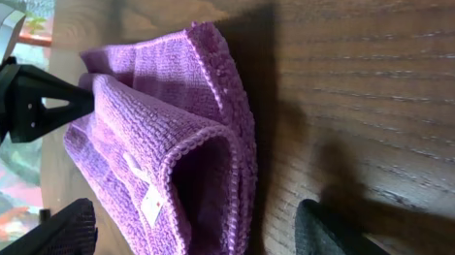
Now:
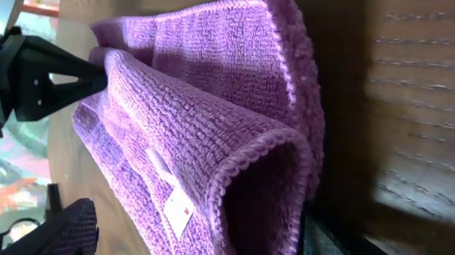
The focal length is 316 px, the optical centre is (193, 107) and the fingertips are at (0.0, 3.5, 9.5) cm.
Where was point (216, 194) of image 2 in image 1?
[165, 173]
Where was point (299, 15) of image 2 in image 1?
[223, 43]
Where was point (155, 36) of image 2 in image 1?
[135, 61]
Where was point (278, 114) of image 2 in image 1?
[220, 118]
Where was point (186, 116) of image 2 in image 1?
[150, 121]
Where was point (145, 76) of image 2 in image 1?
[123, 94]
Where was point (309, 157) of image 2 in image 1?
[239, 147]
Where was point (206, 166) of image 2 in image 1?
[158, 154]
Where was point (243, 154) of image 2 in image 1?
[184, 143]
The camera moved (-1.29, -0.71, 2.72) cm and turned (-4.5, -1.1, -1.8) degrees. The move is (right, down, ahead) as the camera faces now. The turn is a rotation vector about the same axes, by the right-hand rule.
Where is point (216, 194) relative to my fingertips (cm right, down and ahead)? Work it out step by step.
Same point in image 1: (165, 173)
Lens distortion: small
Without the rotation = (165, 173) rotated by (4.5, 1.1, 1.8) degrees = (170, 147)
Disparity in y = 147 - 194 = -47 px
Pixels from centre = 147 - 107 = 40 px
Depth = (focal length · move down - pixels from centre · move ahead) / disparity = (316 · (-0.71) - 40 · 2.72) / (-47) = (-224.36 - 108.8) / (-47) = -333.16 / (-47) = 7.1 cm
Right of the camera = (x - centre x) · depth / focal length = (216 - 193) · 7.1 / 316 = 0.5 cm
Down from the camera = (y - centre y) · depth / focal length = (194 - 107) · 7.1 / 316 = 2.0 cm
From the fingertips = (right, down, depth) - fingertips = (0.5, 2.0, 7.1) - (0.0, 3.5, 9.5) = (0.5, -1.5, -2.4) cm
If I closed now, would that point be between the fingertips? no
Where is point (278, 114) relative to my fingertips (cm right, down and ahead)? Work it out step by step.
Same point in image 1: (220, 118)
Lens distortion: small
Without the rotation = (220, 118) rotated by (4.5, 1.1, 1.8) degrees = (226, 94)
Disparity in x = 226 - 278 = -52 px
Pixels from centre = 226 - 193 = 33 px
Depth = (focal length · move right - pixels from centre · move ahead) / disparity = (316 · (-1.29) - 33 · 2.72) / (-52) = (-407.64 - 89.76) / (-52) = -497.4 / (-52) = 9.6 cm
Right of the camera = (x - centre x) · depth / focal length = (278 - 193) · 9.6 / 316 = 2.6 cm
Down from the camera = (y - centre y) · depth / focal length = (114 - 107) · 9.6 / 316 = 0.2 cm
From the fingertips = (right, down, depth) - fingertips = (2.6, 0.2, 9.6) - (0.0, 3.5, 9.5) = (2.6, -3.3, 0.1) cm
If I closed now, would that point be between the fingertips? no
